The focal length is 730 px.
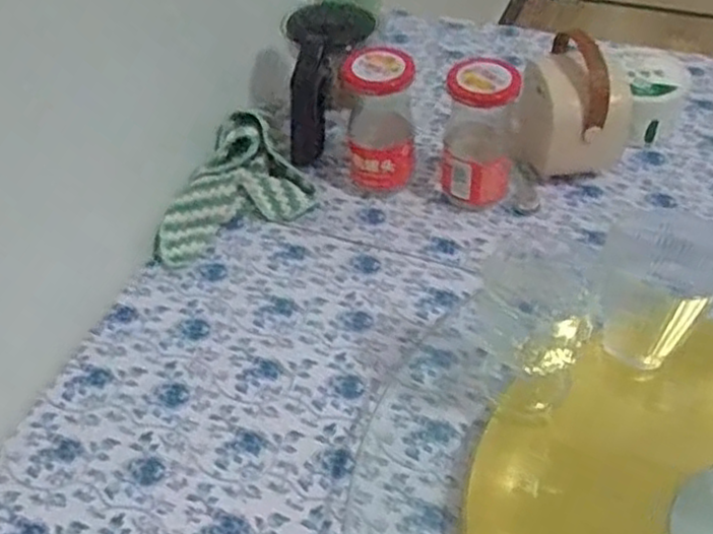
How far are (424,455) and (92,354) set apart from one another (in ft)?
0.871

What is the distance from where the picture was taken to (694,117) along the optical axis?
73.8 centimetres

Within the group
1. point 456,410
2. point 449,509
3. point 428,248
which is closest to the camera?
point 449,509

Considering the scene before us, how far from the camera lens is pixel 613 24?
2.010 meters

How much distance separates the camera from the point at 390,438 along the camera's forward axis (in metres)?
0.497

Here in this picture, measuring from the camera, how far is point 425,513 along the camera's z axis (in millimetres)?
463

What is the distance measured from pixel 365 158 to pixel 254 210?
11.1 cm

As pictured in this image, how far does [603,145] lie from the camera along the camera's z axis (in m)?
0.624

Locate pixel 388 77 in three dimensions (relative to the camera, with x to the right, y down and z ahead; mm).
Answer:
(26, -155, 595)

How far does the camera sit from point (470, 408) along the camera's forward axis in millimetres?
514

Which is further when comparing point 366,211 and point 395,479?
point 366,211

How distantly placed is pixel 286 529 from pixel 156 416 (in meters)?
0.129

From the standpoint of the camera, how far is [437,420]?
1.660 ft

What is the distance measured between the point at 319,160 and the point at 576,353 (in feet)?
1.150

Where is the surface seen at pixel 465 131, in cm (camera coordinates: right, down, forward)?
(9.5, -11.8, 63.5)

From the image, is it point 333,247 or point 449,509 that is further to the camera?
point 333,247

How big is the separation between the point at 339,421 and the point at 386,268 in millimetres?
153

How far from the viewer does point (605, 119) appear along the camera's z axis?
0.611 m

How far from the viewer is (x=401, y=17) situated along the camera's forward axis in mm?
900

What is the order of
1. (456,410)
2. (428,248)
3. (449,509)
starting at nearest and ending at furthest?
(449,509), (456,410), (428,248)

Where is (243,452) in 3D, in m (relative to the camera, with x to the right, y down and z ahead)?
(-0.078, 0.127, 0.499)

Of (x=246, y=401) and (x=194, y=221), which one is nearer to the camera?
(x=246, y=401)

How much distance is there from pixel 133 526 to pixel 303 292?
21.8 cm
